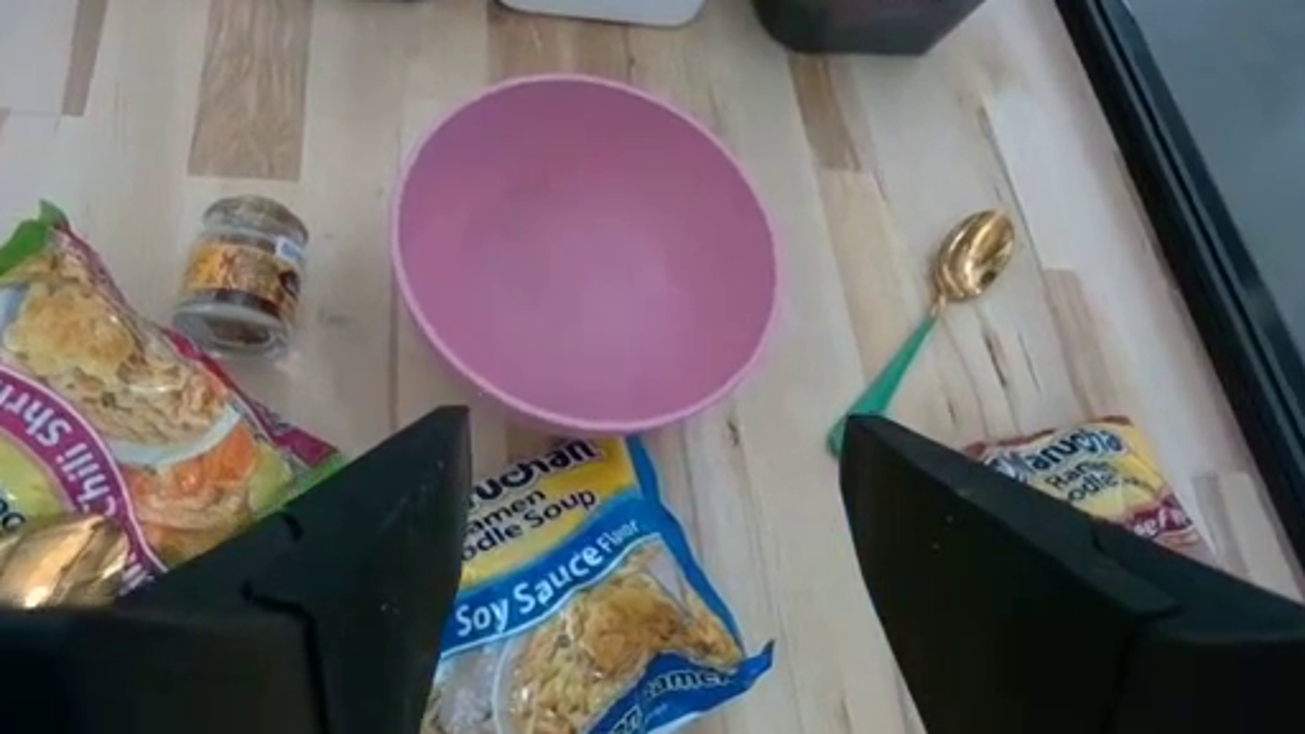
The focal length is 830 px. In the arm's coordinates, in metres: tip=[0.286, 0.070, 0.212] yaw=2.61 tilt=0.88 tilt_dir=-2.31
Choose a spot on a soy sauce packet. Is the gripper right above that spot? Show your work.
Soy sauce packet: pixel (579, 618)
Where the gripper would land: (480, 623)
Gap right in the image ~ 0.033 m
Gap up in the image ~ 0.003 m
Image right, in the arm's axes = (cos(yaw), sin(yaw)) = (cos(2.61), sin(2.61)) = (-0.862, 0.507)
Image up, in the arm's axes = (-sin(yaw), cos(yaw)) = (-0.507, -0.862)
Move = gap right * image right + gap up * image up = 0.033 * (-0.862, 0.507) + 0.003 * (-0.507, -0.862) = (-0.030, 0.014) m
Goal = tip + move = (0.286, 0.070) + (-0.030, 0.014) = (0.256, 0.084) m
Distance to move = sqrt((-0.030)**2 + 0.014**2) = 0.033 m
Lined up (within 0.02 m)? 0.033 >= 0.02, so no
